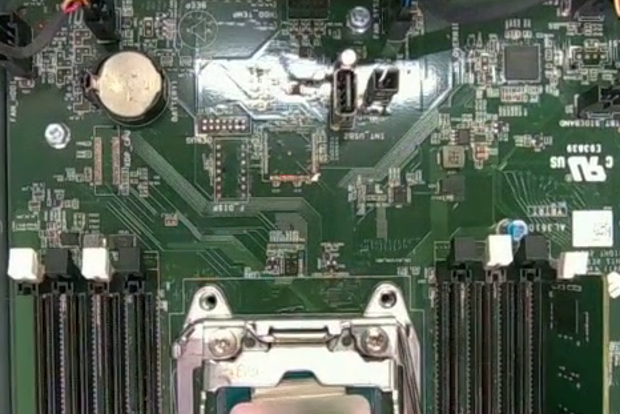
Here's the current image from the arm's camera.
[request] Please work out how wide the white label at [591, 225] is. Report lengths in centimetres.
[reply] 1.3 centimetres
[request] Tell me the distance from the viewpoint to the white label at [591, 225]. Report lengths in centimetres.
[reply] 17.0 centimetres
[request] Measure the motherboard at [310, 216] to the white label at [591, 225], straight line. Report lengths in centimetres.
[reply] 9.1 centimetres
